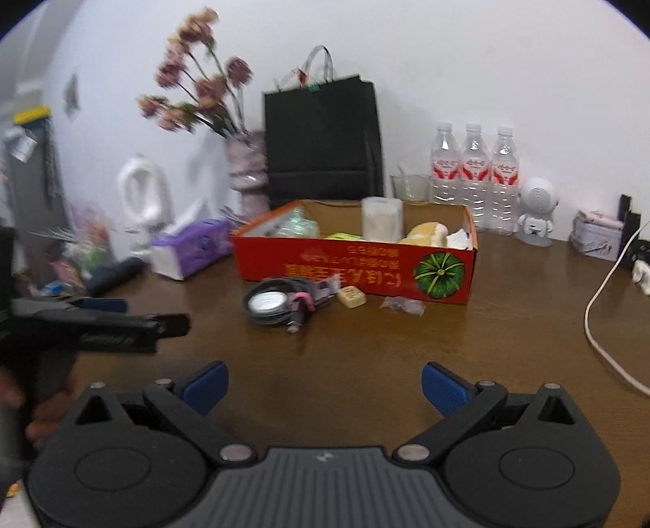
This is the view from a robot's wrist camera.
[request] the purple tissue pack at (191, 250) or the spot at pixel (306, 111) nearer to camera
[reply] purple tissue pack at (191, 250)
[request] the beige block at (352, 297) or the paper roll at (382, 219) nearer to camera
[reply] beige block
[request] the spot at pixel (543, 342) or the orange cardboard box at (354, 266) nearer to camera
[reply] spot at pixel (543, 342)
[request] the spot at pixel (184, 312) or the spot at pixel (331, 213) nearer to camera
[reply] spot at pixel (184, 312)
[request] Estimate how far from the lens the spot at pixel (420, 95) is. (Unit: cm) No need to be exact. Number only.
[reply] 52
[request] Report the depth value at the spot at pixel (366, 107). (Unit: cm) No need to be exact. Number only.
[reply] 50
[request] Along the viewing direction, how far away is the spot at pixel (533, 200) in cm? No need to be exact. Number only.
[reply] 46
